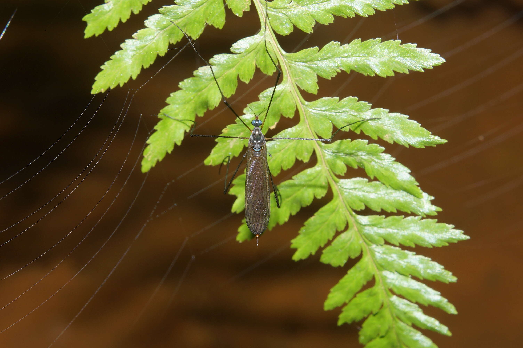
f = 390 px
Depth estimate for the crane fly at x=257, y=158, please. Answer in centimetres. 5.3 centimetres
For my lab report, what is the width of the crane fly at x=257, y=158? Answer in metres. 0.028 metres
